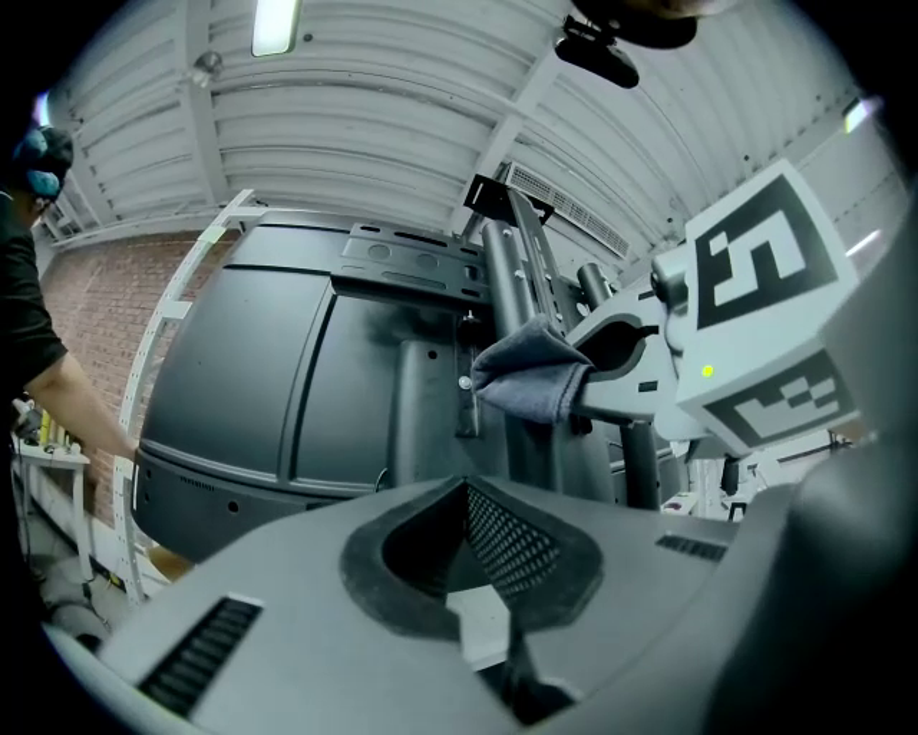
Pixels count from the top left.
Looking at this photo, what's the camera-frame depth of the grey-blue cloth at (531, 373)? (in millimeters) 144 millimeters.
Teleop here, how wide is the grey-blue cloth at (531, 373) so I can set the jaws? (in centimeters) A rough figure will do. About 6 centimeters.
